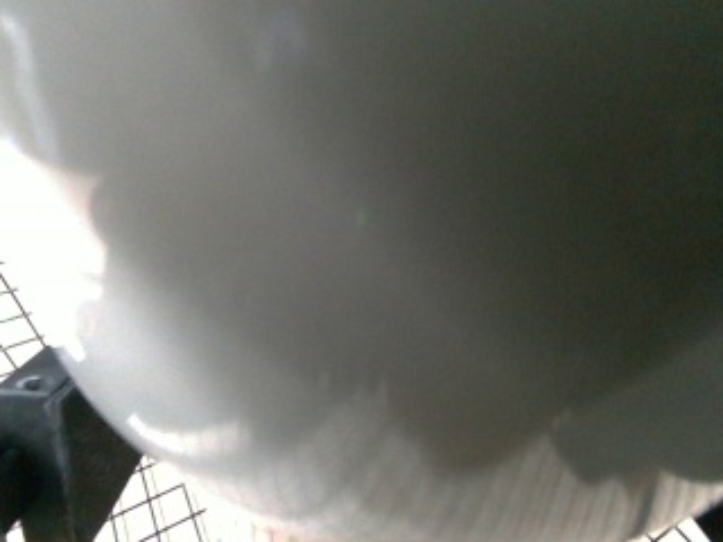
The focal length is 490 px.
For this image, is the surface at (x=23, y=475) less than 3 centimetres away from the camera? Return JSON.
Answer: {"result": false}
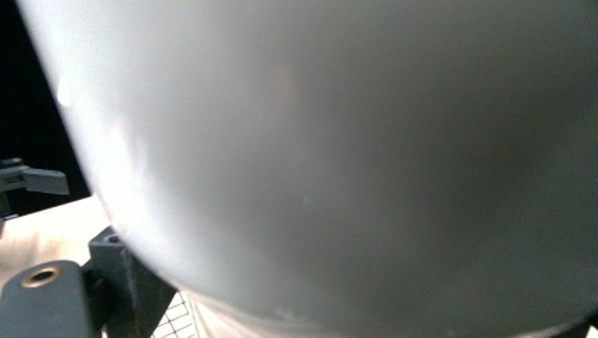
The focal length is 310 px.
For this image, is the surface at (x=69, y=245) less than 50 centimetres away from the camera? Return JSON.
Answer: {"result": true}
